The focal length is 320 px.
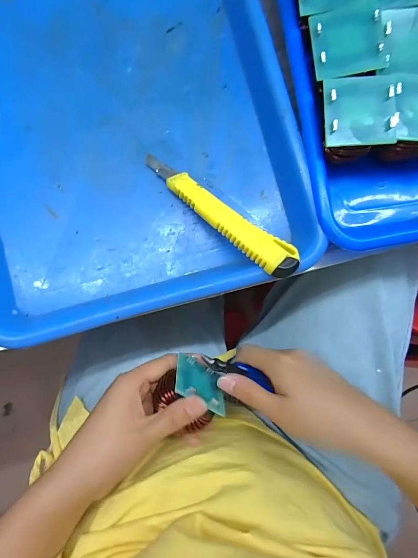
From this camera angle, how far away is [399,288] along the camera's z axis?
323 mm

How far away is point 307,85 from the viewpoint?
0.767 ft

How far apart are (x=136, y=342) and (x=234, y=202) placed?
19.7 cm

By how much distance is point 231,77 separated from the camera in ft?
0.859

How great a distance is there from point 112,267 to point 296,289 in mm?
214

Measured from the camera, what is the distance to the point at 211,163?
0.834ft

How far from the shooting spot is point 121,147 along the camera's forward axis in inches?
9.79

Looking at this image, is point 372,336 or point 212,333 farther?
point 212,333

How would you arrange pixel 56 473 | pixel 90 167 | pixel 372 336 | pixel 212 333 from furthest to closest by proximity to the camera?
pixel 212 333 → pixel 372 336 → pixel 90 167 → pixel 56 473

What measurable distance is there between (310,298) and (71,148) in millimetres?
266

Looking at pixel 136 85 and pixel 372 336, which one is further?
pixel 372 336

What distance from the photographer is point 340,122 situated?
214 millimetres

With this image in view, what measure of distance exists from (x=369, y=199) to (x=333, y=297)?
109mm

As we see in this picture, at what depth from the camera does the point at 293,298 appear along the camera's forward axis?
0.370 m

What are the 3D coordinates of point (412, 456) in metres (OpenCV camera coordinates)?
(0.138, 0.120, 0.218)

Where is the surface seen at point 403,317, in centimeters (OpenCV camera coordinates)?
(20.4, 4.0, 33.6)

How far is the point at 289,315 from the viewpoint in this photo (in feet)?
1.219

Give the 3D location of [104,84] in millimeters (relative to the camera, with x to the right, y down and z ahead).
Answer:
(-83, -153, 254)

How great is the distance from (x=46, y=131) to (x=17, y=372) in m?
0.873

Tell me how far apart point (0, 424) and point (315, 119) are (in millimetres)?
1099

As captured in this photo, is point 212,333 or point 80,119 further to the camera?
point 212,333

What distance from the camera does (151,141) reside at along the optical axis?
252 millimetres

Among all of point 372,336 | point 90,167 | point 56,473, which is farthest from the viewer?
point 372,336
